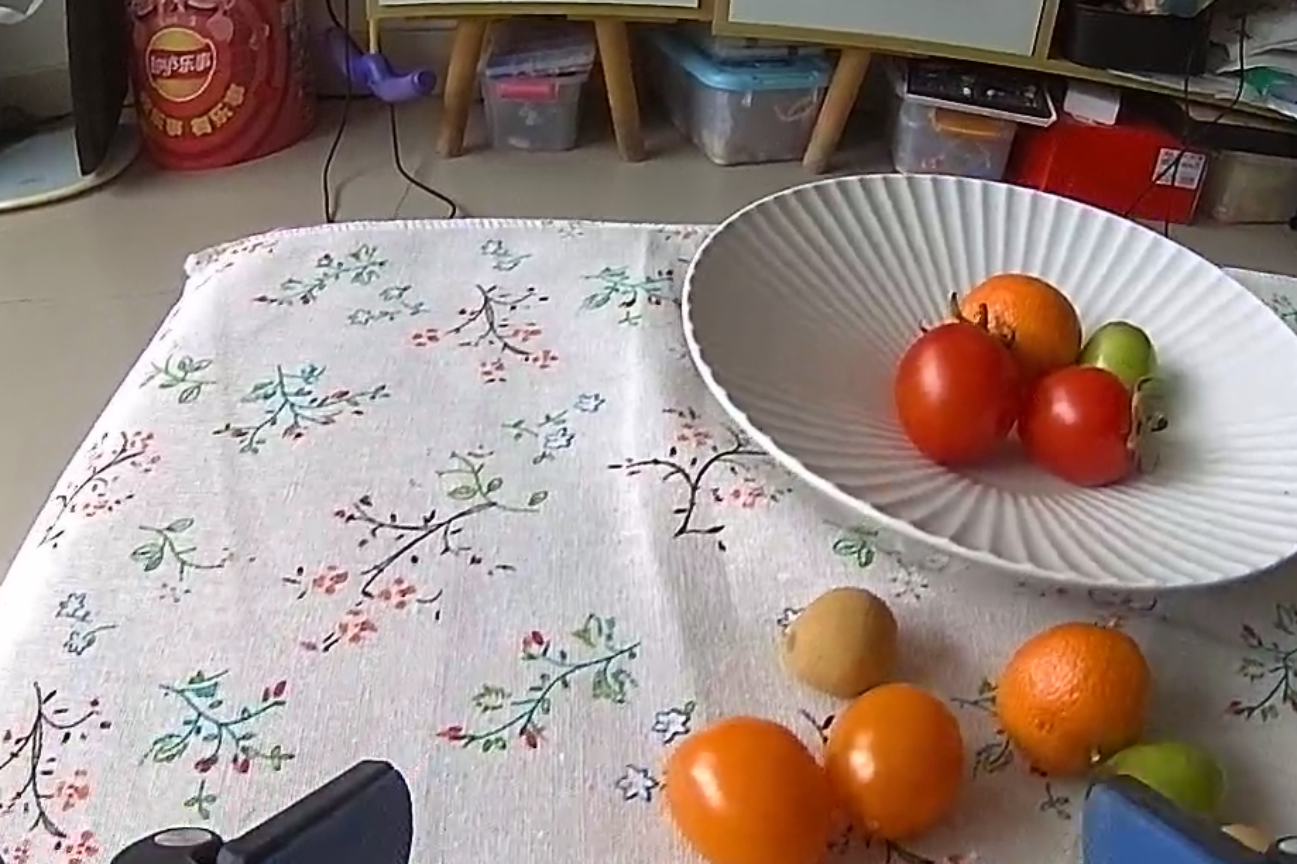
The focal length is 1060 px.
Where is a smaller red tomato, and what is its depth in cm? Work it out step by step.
Pixel: (1080, 407)
Endpoints: (1075, 367), (1081, 484)
Span in pixels = √((1081 − 1075)² + (484 − 367)²) = 117 px
Physical span ≈ 3.3 cm
Distance = focal length × physical span / span in pixels = 1060 × 3.3 / 117 = 29.9 cm
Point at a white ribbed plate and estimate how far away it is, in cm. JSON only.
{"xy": [806, 298], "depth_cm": 32.8}
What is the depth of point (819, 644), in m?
0.24
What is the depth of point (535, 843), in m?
0.21
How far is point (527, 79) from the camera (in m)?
1.12
